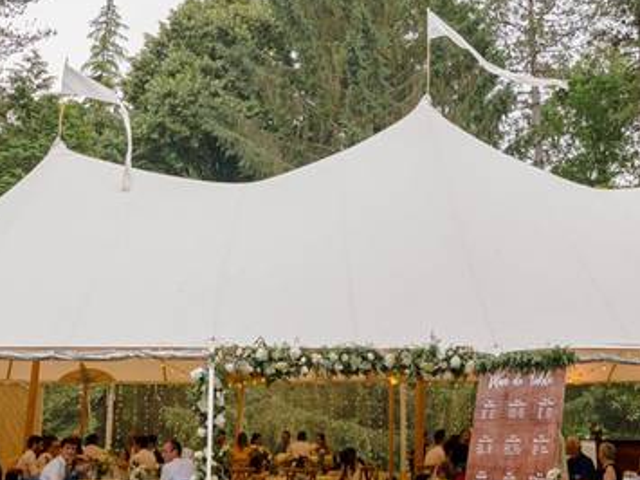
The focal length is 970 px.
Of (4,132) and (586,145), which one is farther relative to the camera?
(4,132)

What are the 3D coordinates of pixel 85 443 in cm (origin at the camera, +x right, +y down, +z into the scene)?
(-263, 226, 1153)

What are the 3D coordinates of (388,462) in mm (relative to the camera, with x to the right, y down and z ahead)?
(1097, 3404, 15403)

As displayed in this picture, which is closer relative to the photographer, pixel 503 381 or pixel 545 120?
pixel 503 381

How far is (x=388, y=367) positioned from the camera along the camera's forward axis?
818 cm

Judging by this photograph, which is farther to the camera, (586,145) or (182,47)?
(182,47)

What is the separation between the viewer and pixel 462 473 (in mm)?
9014

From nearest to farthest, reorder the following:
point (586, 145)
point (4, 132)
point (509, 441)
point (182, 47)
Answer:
point (509, 441) → point (586, 145) → point (4, 132) → point (182, 47)

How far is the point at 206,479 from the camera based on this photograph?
308 inches

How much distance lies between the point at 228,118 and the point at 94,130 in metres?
7.91

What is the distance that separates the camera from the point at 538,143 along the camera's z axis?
2203 cm

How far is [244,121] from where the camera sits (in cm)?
2150

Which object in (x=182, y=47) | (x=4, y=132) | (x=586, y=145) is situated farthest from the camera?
(x=182, y=47)

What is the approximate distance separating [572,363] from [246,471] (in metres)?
4.27

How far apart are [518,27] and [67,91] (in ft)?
51.7

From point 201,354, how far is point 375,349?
1434 mm

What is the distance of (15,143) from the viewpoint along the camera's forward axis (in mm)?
23375

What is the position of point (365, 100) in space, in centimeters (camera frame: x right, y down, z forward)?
(98, -301, 2043)

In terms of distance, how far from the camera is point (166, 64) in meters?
27.5

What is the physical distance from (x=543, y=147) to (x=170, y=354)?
1565cm

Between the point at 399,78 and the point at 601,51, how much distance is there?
4.43 m

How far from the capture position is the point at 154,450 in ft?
35.8

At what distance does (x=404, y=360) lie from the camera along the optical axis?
817 centimetres
